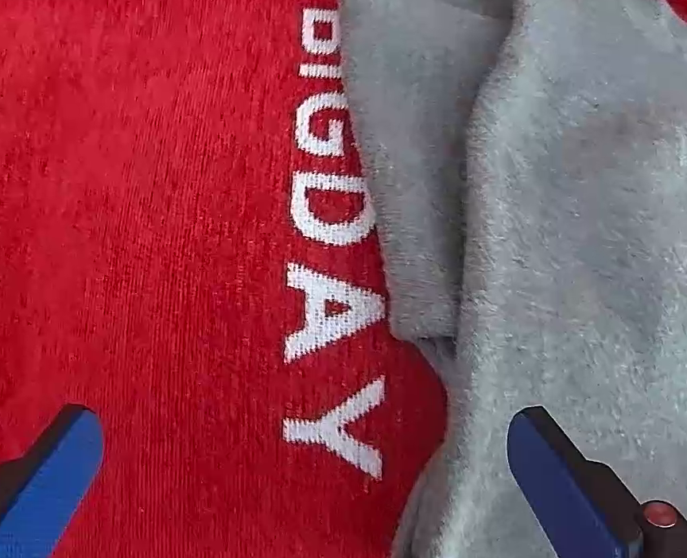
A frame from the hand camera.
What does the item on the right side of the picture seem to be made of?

Soft, fuzzy fabric

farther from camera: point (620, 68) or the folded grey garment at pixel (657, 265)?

point (620, 68)

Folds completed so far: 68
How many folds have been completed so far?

68 folds

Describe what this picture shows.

A fuzzy grey cloth lies partly over a red cloth with white letters, with two blue-and-black gripper fingers at the lower edges.

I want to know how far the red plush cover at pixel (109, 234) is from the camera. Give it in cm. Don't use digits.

seventeen centimetres

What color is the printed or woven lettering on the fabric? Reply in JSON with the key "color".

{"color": "white"}

